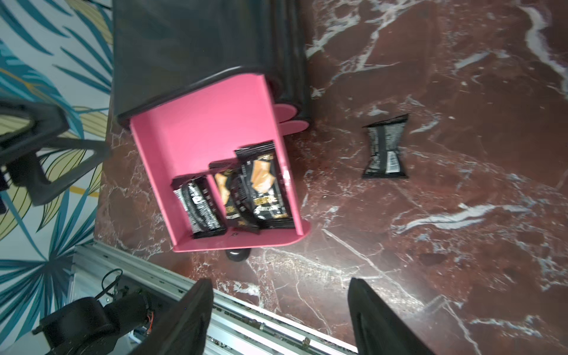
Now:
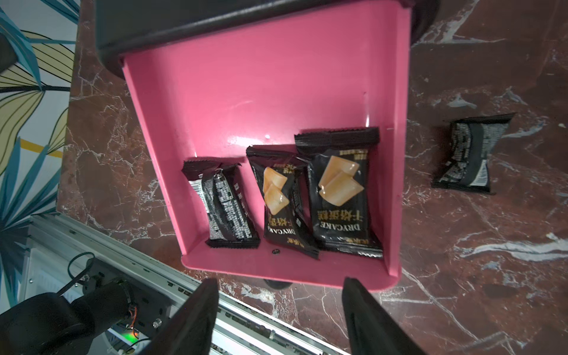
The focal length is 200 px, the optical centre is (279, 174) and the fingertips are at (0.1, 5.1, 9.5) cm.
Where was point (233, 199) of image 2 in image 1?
[202, 199]
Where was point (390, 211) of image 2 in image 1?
[287, 190]
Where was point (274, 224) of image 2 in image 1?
[227, 212]
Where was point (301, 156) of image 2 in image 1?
[239, 163]
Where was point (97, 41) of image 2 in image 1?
[114, 113]
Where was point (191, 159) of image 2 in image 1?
[177, 177]
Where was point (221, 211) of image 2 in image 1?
[195, 209]
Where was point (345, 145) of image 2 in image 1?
[263, 152]
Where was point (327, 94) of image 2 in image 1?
[249, 122]
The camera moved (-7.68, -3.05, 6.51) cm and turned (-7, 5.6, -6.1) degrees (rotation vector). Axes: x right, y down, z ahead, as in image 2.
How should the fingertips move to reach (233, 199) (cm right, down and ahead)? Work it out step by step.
Same point in image 1: (202, 199)
Lens distortion: small
Without the rotation = (202, 199) rotated by (7, -5.6, 6.1) degrees = (178, 165)
Parallax in x = 178 - 233 = -55 px
Pixels from centre = 178 - 279 = -101 px
Depth = (focal length × move right - pixels from centre × move ahead) / parallax = (200 × (-7.68) - (-101) × 6.51) / (-55) = (-1536 - (-657.51)) / (-55) = -878.49 / (-55) = 16.0 cm
Right of the camera ≈ -3.7 cm
Down from the camera ≈ 1.8 cm
From the fingertips = (right, down, depth) - fingertips = (-3.7, 1.8, 16.0) - (0.1, 5.1, 9.5) = (-3.8, -3.3, 6.5) cm
Between the fingers? no
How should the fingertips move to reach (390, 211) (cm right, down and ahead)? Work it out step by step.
Same point in image 1: (287, 190)
Lens distortion: small
Without the rotation = (287, 190) rotated by (7, -5.6, 6.1) degrees = (267, 165)
Parallax in x = 267 - 390 = -123 px
Pixels from centre = 267 - 279 = -12 px
Depth = (focal length × move right - pixels from centre × move ahead) / parallax = (200 × (-7.68) - (-12) × 6.51) / (-123) = (-1536 - (-78.12)) / (-123) = -1457.88 / (-123) = 11.9 cm
Right of the camera = (x - centre x) × depth / focal length = (390 - 279) × 11.9 / 200 = 6.6 cm
Down from the camera = (y - centre y) × depth / focal length = (211 - 174) × 11.9 / 200 = 2.2 cm
From the fingertips = (right, down, depth) - fingertips = (6.6, 2.2, 11.9) - (0.1, 5.1, 9.5) = (6.5, -2.9, 2.4) cm
Between the fingers? no
